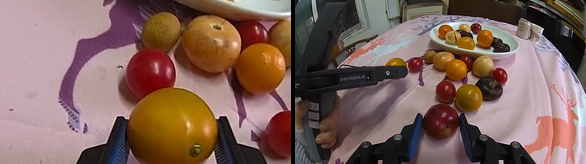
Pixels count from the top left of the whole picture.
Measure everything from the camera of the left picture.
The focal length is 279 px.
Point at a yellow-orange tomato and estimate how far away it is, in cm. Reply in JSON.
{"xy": [173, 130], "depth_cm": 10.0}
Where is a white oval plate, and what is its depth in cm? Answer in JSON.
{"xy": [283, 3], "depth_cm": 28.4}
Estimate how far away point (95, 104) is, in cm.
15.2
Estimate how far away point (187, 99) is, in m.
0.110
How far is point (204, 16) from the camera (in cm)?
19.7
